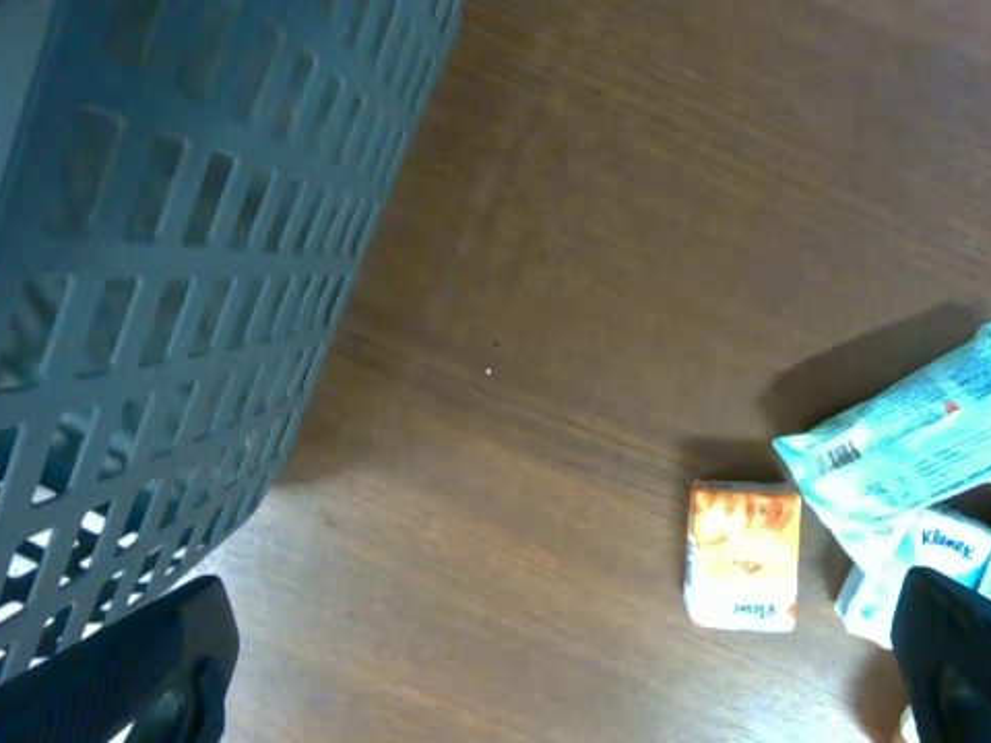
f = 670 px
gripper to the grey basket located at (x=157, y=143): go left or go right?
left
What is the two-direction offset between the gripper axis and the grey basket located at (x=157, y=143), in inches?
left by 4 and up by 2
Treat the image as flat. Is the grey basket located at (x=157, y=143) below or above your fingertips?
Above
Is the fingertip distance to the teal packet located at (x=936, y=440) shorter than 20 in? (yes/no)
Yes
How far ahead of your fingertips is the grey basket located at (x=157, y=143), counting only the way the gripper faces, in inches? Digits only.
4
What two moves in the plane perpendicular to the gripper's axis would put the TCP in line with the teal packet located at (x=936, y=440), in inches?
right by 7 and down by 4
